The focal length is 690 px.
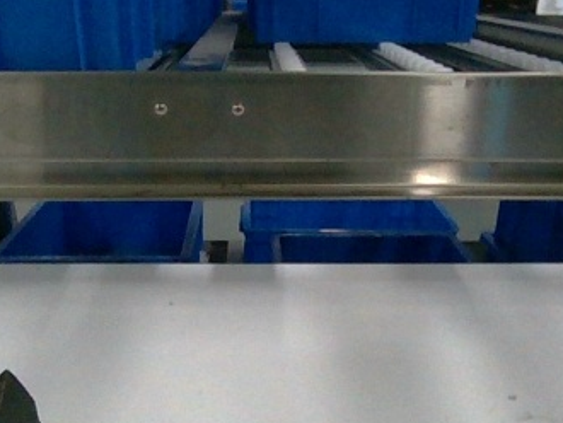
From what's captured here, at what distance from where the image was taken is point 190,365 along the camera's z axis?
1.612ft

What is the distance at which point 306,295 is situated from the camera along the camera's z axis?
577 mm

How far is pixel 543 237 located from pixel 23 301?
2.556 ft

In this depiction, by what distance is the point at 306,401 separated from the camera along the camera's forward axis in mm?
462

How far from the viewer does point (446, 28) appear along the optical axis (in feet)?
3.34

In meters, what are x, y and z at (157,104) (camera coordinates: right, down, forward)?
(-0.091, -0.078, 0.510)

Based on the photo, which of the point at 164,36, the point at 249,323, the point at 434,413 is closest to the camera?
the point at 434,413

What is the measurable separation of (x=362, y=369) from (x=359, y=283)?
4.47 inches

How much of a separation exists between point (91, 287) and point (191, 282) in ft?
0.28

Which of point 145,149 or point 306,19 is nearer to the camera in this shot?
point 145,149

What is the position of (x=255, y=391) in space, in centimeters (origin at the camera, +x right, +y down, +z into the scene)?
(-1.8, 12.5, 47.1)

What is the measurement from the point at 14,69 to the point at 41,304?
18.6 cm

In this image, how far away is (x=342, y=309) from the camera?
0.56 metres

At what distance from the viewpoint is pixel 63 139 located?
1.689 ft

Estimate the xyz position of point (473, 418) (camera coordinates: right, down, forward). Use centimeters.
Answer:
(12.8, 13.9, 45.2)

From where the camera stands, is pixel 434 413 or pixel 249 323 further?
pixel 249 323

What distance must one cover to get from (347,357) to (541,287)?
204 mm

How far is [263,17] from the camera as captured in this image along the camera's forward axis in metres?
1.00

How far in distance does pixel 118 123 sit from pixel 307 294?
0.681ft

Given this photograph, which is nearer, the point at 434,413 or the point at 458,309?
the point at 434,413

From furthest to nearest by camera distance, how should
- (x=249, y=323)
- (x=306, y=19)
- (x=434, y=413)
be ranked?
(x=306, y=19) → (x=249, y=323) → (x=434, y=413)

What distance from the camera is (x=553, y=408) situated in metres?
0.46

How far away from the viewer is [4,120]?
1.659ft
